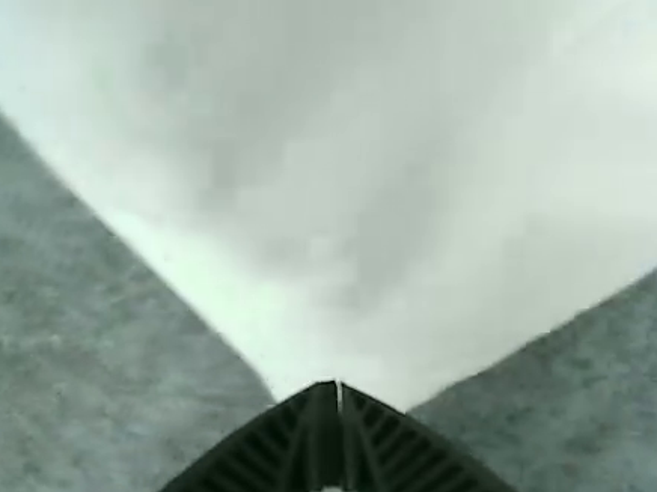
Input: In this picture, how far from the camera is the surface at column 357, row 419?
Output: 11.7 cm.
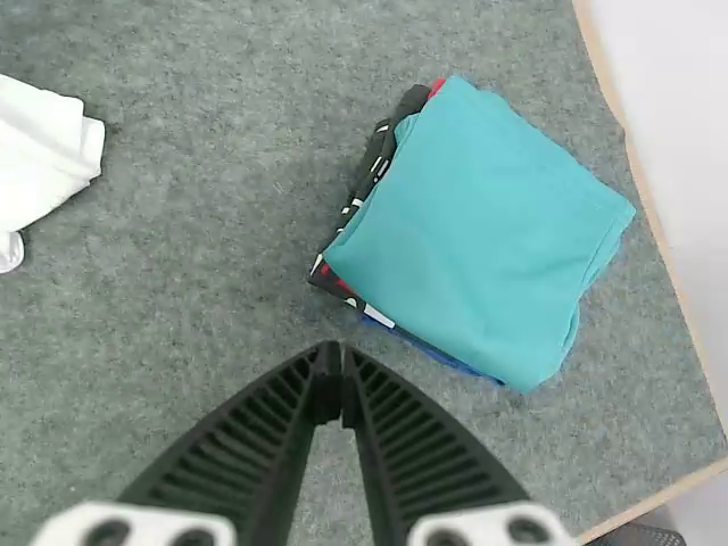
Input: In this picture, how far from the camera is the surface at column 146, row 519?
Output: 7.2 cm.
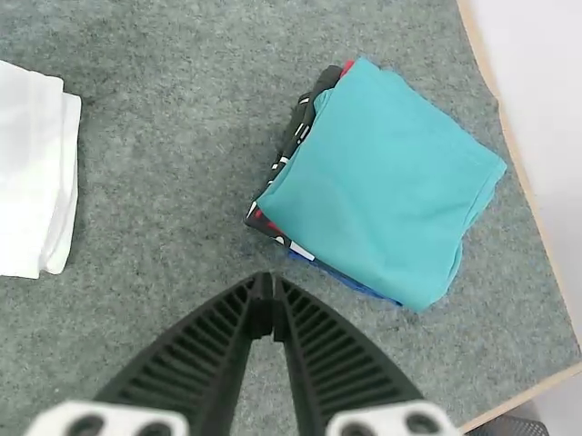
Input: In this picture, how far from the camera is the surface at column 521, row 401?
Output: 39.8 cm.
